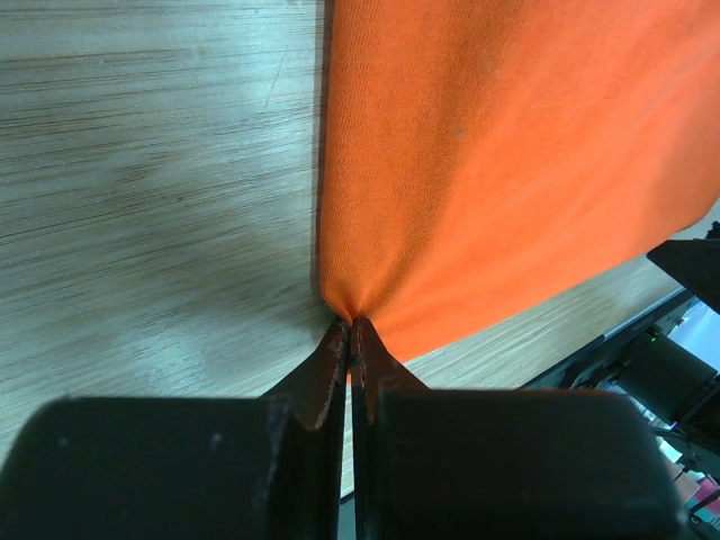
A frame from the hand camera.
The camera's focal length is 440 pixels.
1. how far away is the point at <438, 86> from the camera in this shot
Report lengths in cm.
The camera is 11.4 cm from the point at <438, 86>.
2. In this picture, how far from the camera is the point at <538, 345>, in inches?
About 11.3 in from the camera.
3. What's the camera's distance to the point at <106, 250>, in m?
Roughly 0.091 m from the viewpoint.
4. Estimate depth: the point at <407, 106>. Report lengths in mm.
About 112 mm from the camera.
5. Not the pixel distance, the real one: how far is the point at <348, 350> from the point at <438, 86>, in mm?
About 74 mm, straight-line.
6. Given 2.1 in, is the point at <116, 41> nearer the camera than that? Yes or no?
No.
